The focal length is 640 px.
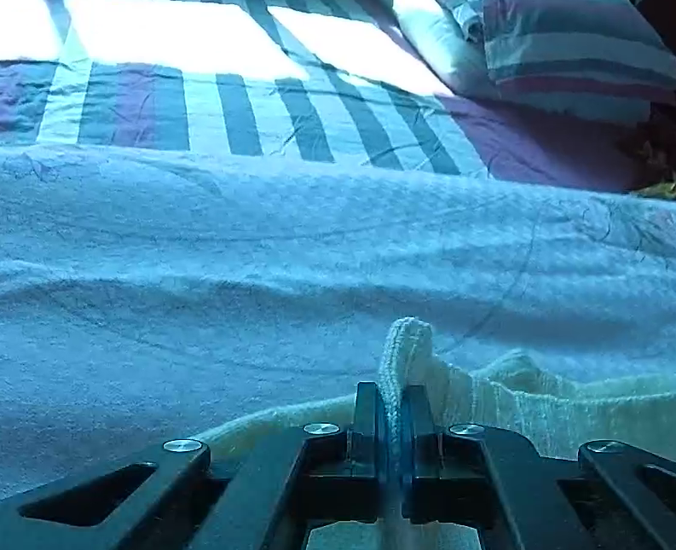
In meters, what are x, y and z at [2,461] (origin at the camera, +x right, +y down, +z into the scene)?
(-0.098, 0.054, 0.162)

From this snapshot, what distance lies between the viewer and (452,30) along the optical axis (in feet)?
3.938

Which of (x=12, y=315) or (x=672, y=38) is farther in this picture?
(x=672, y=38)

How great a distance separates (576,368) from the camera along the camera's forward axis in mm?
267

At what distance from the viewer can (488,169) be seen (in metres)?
0.978

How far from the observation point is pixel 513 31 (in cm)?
110.6

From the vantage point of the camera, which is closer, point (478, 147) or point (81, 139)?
point (81, 139)

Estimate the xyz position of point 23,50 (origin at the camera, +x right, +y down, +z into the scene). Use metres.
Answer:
(-0.519, -0.356, 0.906)

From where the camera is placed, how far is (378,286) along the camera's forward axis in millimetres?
260

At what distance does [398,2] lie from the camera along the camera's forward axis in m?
1.377

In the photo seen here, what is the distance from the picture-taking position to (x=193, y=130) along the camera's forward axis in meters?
0.846

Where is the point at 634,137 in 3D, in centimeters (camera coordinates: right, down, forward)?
(63.6, -29.4, 125.2)

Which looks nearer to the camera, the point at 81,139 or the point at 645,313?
the point at 645,313

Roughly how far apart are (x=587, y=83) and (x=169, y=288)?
1.157 meters

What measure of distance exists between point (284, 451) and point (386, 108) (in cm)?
99.8

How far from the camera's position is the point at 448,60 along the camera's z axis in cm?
119.7

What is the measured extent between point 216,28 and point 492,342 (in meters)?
1.041

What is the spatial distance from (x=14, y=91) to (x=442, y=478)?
2.984 ft

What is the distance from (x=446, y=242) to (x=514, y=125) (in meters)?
0.930

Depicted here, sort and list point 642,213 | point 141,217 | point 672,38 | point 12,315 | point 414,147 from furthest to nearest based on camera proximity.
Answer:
point 672,38 → point 414,147 → point 642,213 → point 141,217 → point 12,315

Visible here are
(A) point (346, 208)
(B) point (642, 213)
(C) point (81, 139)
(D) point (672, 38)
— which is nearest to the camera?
(A) point (346, 208)

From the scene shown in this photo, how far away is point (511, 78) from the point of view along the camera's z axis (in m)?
1.119

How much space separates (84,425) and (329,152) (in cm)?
74.4
